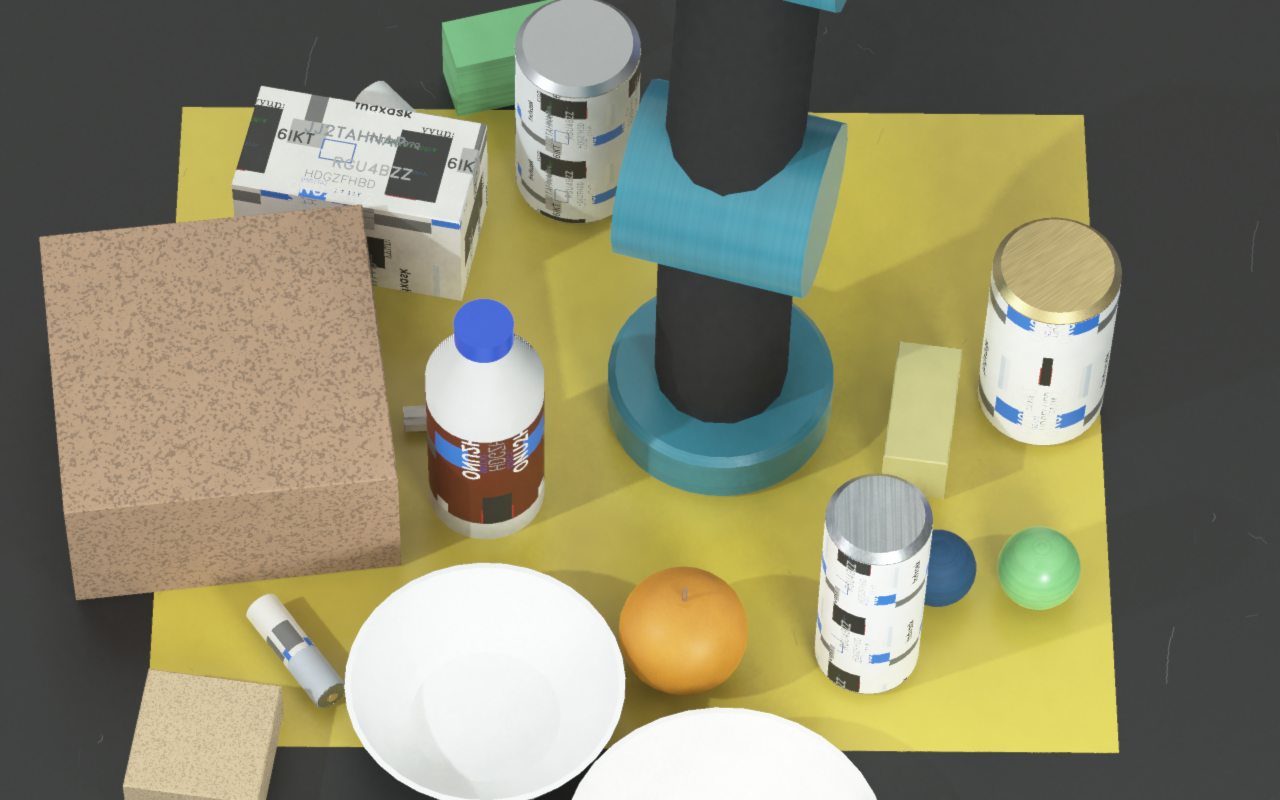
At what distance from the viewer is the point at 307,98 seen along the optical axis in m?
2.857

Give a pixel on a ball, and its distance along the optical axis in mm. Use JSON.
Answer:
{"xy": [948, 569], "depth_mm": 2744}

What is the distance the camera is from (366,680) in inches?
106.91

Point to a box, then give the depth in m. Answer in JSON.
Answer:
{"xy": [379, 171], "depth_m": 2.831}

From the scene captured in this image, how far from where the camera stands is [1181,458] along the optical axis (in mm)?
2827

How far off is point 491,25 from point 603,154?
118mm

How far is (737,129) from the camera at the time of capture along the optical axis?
2.598 meters

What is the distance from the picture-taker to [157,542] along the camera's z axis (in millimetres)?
2732

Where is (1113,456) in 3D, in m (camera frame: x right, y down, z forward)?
(0.248, 0.030, 2.827)

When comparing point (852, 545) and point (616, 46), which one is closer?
point (852, 545)

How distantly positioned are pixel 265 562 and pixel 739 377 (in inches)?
10.26

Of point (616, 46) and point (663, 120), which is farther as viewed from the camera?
point (616, 46)

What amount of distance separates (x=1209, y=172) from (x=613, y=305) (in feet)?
1.103

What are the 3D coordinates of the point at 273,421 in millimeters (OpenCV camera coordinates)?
(-186, 11, 2729)

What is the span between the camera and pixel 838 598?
8.780 feet

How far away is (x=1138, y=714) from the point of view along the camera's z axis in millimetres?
2741

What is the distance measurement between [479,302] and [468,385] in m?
0.042

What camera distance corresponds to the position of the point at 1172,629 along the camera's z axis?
2769mm

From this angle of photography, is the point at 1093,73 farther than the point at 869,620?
Yes
